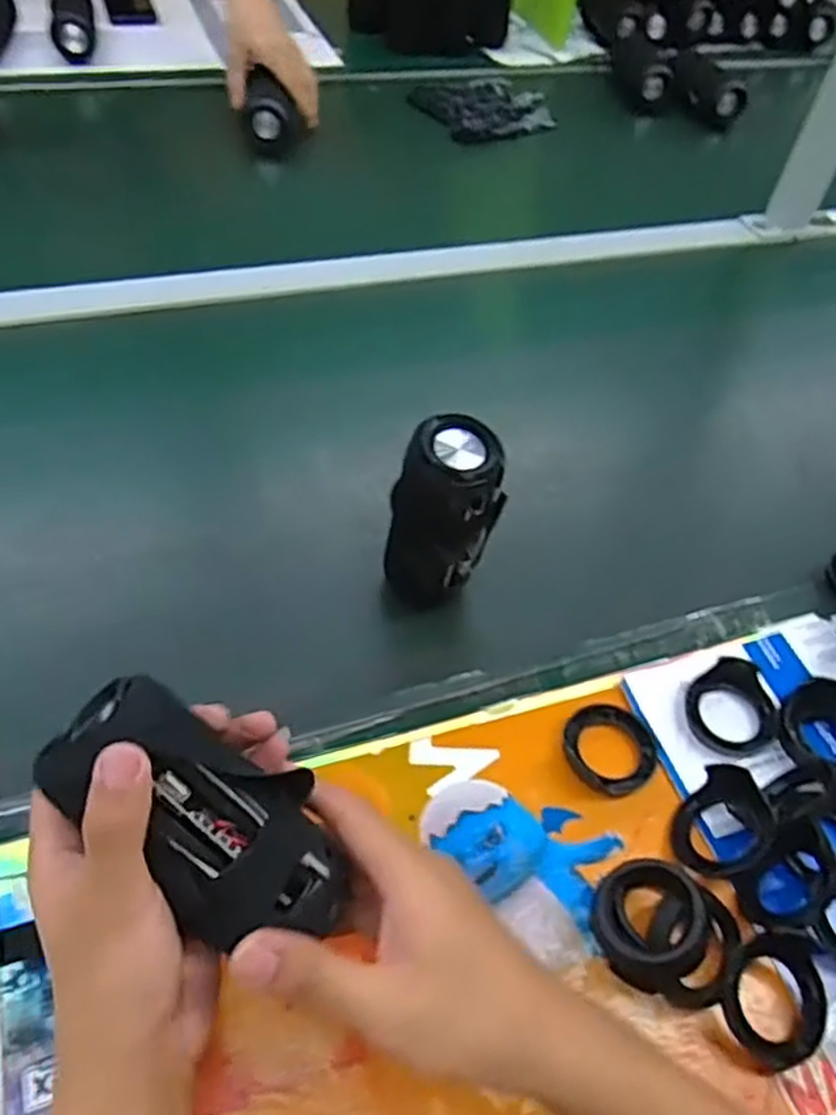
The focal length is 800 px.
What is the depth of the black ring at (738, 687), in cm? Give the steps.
Endpoints: (732, 656), (732, 756)
Actual size ≈ 6.8 cm
Size in the image = 756 - 656 = 100 px
Distance = focal length · actual size / size in the image = 800 · 6.8 / 100 = 54.4 cm
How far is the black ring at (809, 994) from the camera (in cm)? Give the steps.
Endpoints: (773, 931), (774, 1073)
Actual size ≈ 7.6 cm
Size in the image = √((774 - 773)² + (1073 - 931)²) = 142 px
Distance = focal length · actual size / size in the image = 800 · 7.6 / 142 = 42.8 cm
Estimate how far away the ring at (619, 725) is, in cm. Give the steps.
Endpoints: (562, 750), (657, 751)
Actual size ≈ 6.1 cm
Size in the image = √((657 - 562)² + (751 - 750)²) = 95 px
Distance = focal length · actual size / size in the image = 800 · 6.1 / 95 = 51.4 cm
